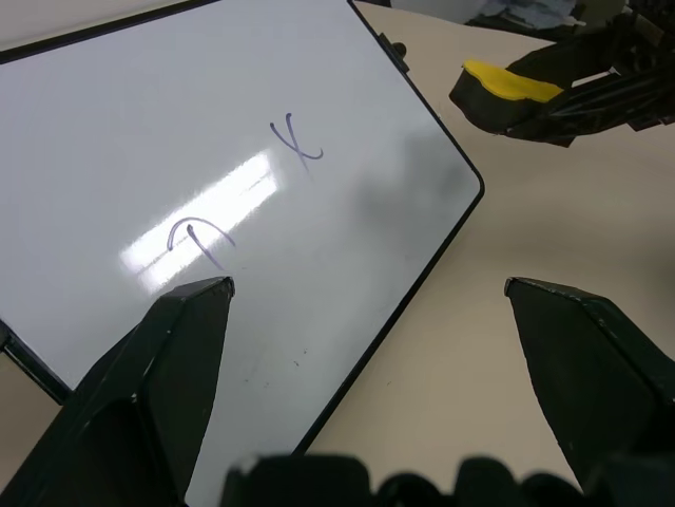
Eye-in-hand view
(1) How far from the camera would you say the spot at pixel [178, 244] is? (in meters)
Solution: 0.175 m from the camera.
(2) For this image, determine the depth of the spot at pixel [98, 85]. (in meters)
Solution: Estimated at 0.178 m.
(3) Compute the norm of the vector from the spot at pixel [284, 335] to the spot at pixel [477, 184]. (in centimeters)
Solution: They're about 20.1 cm apart.
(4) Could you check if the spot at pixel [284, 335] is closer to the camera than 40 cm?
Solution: yes
